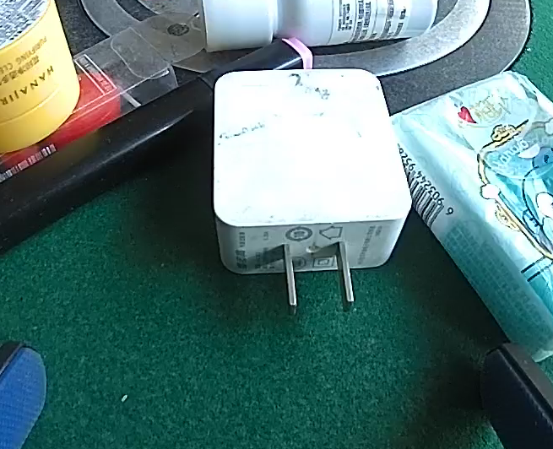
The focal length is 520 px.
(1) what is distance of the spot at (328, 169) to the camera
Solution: Roughly 11.9 cm from the viewpoint.
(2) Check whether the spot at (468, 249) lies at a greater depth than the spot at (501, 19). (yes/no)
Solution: no
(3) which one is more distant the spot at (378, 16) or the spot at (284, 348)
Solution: The spot at (378, 16) sits farther back.
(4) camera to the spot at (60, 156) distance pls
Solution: 13.4 cm, roughly.
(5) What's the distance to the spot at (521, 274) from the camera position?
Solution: The depth is 10.8 cm.
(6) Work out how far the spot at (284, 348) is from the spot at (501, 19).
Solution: About 16.6 cm, straight-line.
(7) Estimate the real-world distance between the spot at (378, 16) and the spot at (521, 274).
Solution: That's roughly 9.4 cm.
